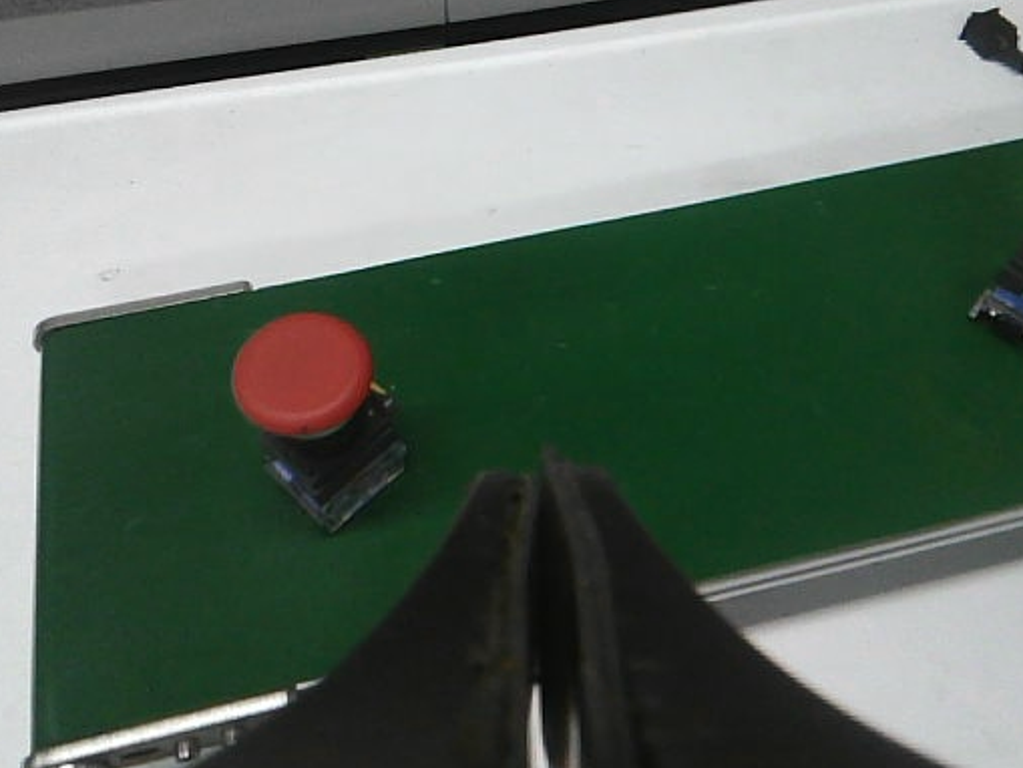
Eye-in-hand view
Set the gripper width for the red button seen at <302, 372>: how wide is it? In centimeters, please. About 3.8 centimeters
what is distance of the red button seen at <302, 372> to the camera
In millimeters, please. About 277 millimeters
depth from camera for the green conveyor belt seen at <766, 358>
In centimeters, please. About 36.4 centimeters
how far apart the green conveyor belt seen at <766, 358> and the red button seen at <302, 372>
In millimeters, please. About 173 millimeters
